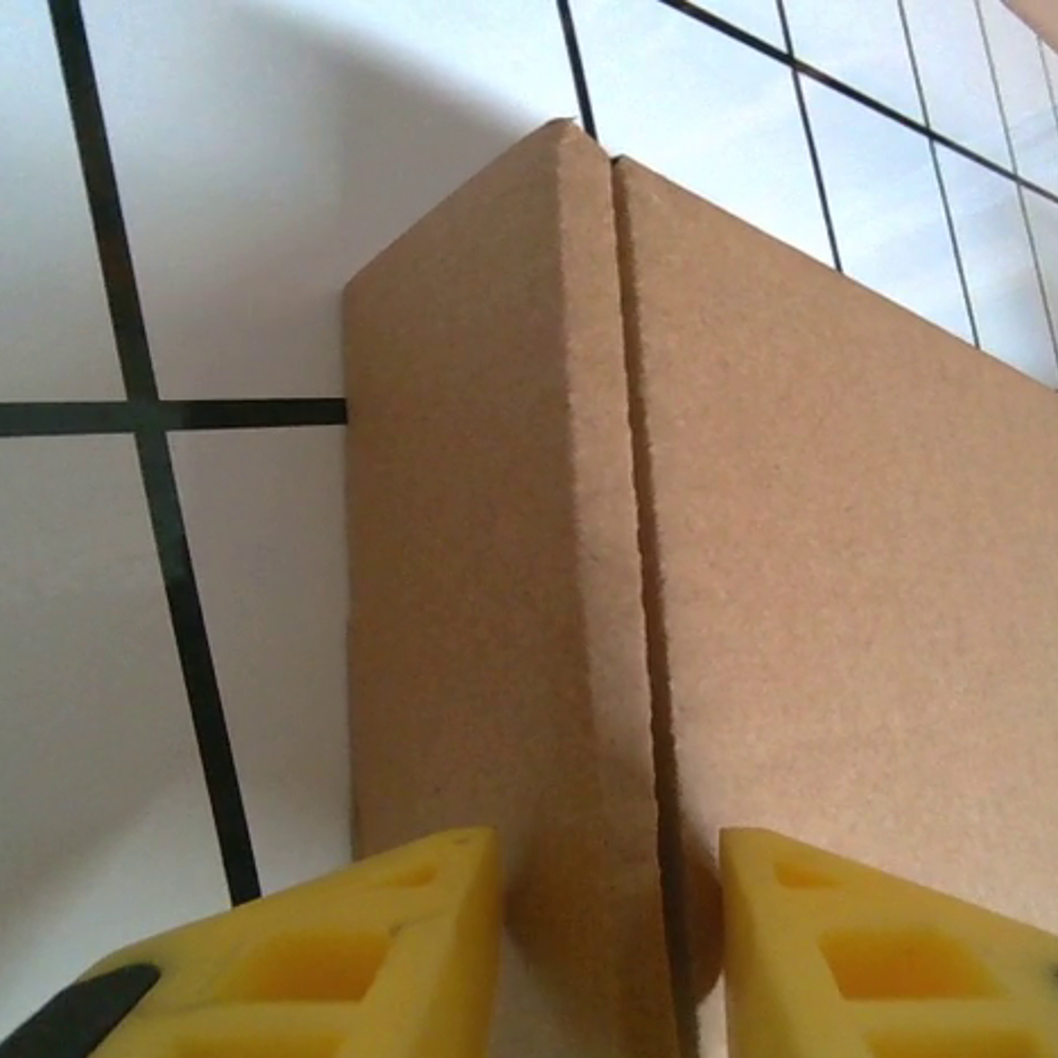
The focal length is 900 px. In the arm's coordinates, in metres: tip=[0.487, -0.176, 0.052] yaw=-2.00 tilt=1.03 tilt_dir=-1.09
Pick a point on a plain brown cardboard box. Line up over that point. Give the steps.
Plain brown cardboard box: pixel (724, 548)
Going straight down, the gripper lands at: (601, 873)
Offset right in the image ≈ 0.012 m
Offset up in the image ≈ 0.036 m
Image right, in the arm's axes = (cos(yaw), sin(yaw)) = (cos(-2.00), sin(-2.00)) = (-0.416, -0.909)
Image up, in the arm's axes = (-sin(yaw), cos(yaw)) = (0.909, -0.416)
Move = offset right * image right + offset up * image up = 0.012 * (-0.416, -0.909) + 0.036 * (0.909, -0.416) = (0.028, -0.026) m
Target = tip + move = (0.487, -0.176) + (0.028, -0.026) = (0.515, -0.202) m
Distance to move = sqrt(0.028^2 + (-0.026)^2) = 0.038 m
Lined up already (within 0.02 m)? 0.038 >= 0.02, so no
